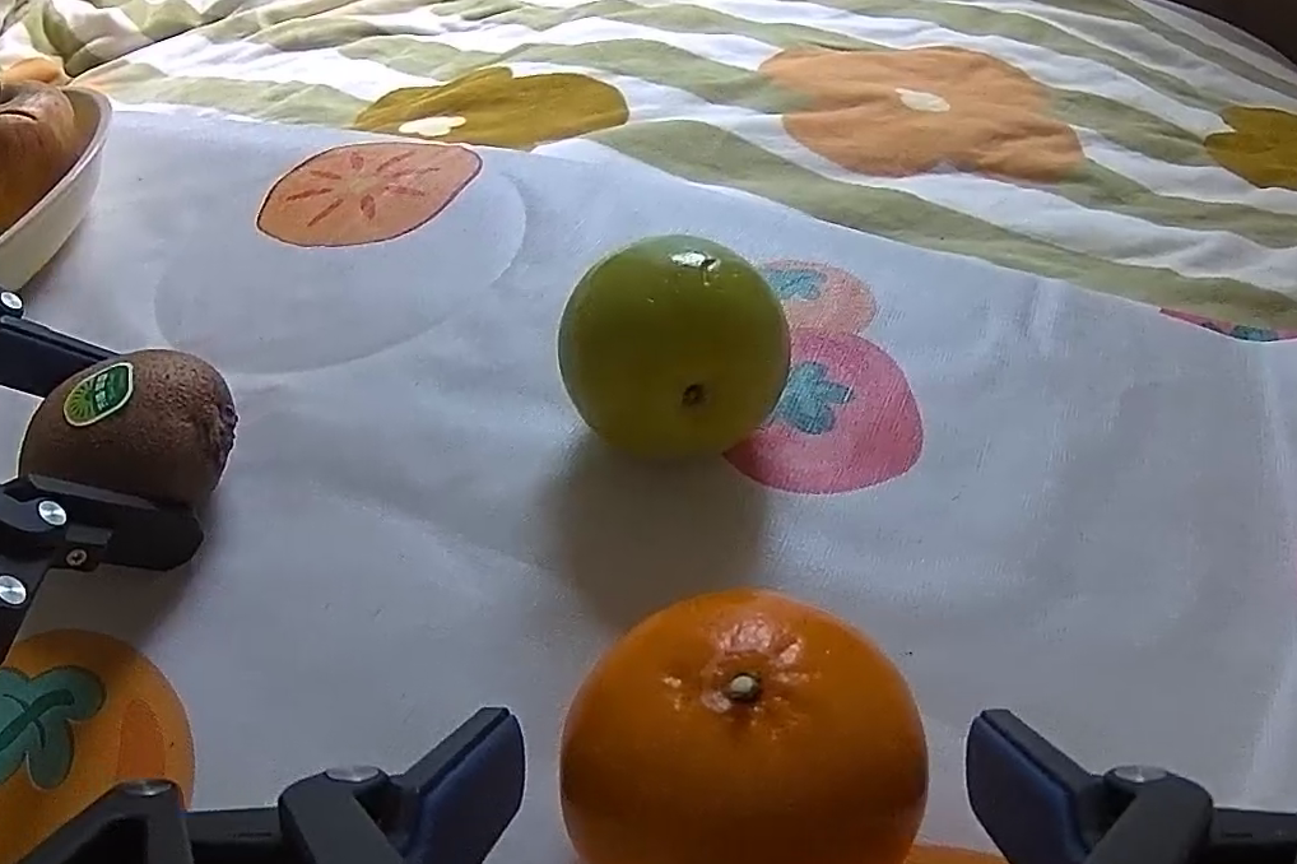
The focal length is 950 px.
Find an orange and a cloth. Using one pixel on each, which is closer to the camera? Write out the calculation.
Orange: pixel (742, 749), depth ≈ 11.8 cm
Cloth: pixel (423, 548), depth ≈ 21.4 cm
Compare the depths: 11.8 < 21.4
Answer: orange
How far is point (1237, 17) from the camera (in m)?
1.094
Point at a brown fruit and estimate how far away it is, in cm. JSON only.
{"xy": [148, 421], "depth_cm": 19.3}
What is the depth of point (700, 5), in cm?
88.8
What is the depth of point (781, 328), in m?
0.212
